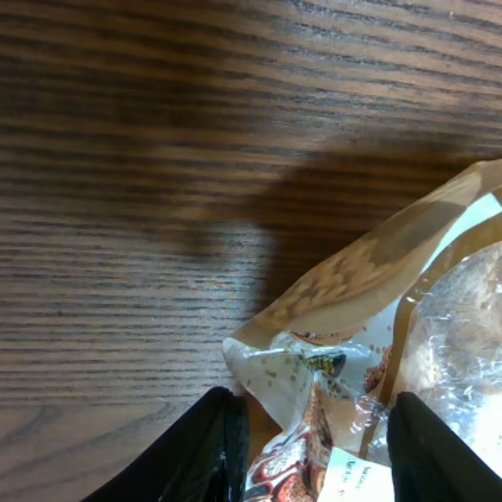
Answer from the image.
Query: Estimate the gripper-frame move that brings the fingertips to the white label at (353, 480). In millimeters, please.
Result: 9 mm to the right, 11 mm down and 8 mm back
